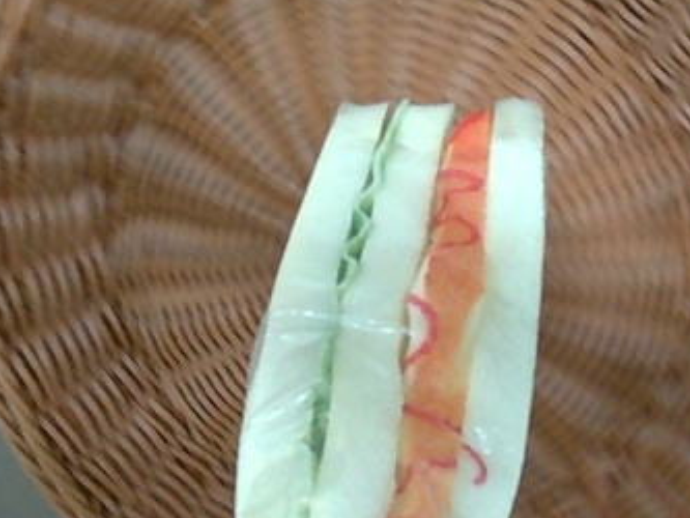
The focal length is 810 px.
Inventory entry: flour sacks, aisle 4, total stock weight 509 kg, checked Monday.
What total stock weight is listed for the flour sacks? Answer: 509 kg
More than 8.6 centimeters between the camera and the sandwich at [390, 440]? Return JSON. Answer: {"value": true}
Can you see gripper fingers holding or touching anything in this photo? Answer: No gripper fingers are visible
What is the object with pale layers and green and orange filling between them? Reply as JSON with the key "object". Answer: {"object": "sandwich"}
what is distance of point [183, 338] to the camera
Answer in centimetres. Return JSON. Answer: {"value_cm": 31.6}
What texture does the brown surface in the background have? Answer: Woven, like wicker
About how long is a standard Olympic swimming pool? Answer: A standard Olympic swimming pool is 50 metres long.
